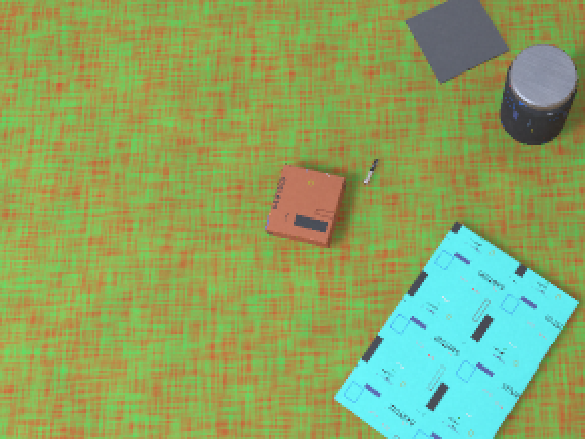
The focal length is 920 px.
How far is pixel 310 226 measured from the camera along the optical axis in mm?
1045

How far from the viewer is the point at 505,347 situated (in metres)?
0.994

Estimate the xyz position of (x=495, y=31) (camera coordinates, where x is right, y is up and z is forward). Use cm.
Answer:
(25.0, 23.1, 109.6)

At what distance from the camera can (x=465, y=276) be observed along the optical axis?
3.343ft

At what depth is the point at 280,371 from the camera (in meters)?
1.038

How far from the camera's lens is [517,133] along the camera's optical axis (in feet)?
3.391

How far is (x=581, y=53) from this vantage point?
107.6cm

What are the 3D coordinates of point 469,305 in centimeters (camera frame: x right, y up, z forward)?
(19.6, -9.4, 101.1)

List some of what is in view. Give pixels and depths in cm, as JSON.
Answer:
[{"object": "tile", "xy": [457, 37], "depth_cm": 110.1}, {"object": "jar", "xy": [537, 93], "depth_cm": 94.1}]

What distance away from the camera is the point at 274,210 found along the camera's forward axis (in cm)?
105.6

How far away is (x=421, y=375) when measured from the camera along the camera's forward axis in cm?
100.0
